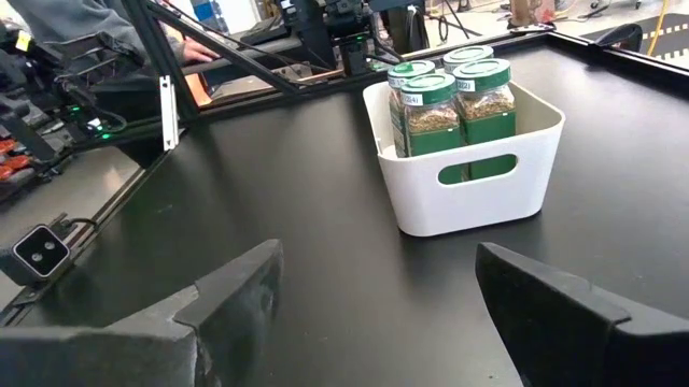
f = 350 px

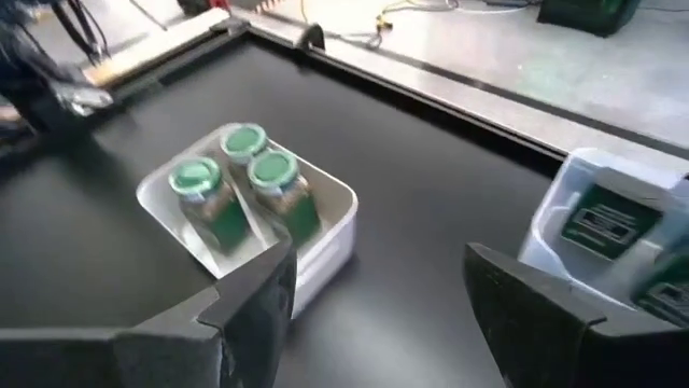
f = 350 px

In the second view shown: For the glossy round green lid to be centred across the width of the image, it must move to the right.
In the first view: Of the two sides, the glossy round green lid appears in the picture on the right.
